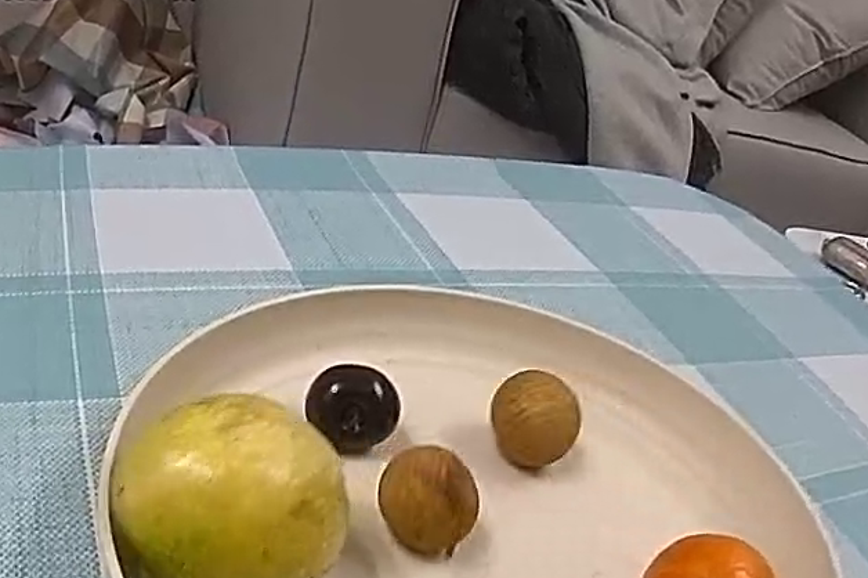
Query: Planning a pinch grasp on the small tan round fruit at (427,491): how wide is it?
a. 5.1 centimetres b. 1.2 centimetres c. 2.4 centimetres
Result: c.
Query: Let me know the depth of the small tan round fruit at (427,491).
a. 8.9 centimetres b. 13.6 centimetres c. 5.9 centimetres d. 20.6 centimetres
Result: d.
